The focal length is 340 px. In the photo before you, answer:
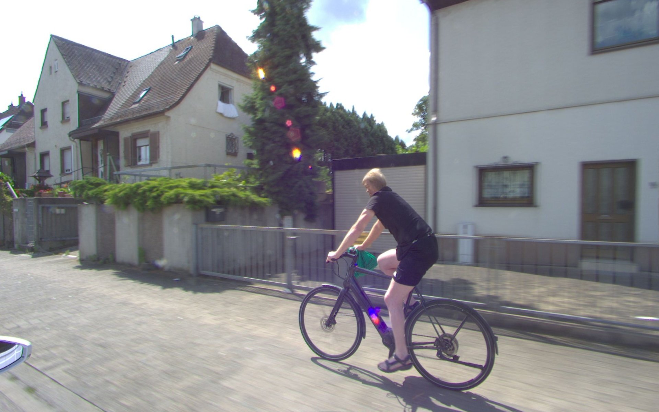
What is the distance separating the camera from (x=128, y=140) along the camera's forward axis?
1611 centimetres

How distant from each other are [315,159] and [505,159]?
196 inches

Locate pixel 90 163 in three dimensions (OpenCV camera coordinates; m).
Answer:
(-12.68, -2.46, 17.87)

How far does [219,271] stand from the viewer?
7235mm

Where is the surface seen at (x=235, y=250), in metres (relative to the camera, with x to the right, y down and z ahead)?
(-2.15, 0.84, 7.71)

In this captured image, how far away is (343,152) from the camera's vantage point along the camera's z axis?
55.7 feet

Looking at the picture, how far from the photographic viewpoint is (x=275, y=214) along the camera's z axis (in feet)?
29.1

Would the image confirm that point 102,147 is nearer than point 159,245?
No

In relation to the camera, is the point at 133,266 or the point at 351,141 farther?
the point at 351,141

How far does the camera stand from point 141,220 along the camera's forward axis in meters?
7.88

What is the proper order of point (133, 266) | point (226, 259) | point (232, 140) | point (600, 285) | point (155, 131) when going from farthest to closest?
point (232, 140)
point (155, 131)
point (133, 266)
point (226, 259)
point (600, 285)

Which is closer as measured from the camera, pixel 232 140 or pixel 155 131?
pixel 155 131

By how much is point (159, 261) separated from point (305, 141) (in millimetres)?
4498

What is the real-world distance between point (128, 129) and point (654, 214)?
1900cm

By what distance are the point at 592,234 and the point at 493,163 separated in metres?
2.41

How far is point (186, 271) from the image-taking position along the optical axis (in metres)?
6.88

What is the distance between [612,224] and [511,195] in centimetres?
192

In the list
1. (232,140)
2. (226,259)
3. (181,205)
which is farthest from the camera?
(232,140)

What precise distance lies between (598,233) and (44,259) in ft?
44.9

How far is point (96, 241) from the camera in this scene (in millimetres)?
8878

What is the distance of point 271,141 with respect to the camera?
27.7 feet

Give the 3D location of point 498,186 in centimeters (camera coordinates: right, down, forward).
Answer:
(398, -58, 797)

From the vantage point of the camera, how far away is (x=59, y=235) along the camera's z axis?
37.5 feet
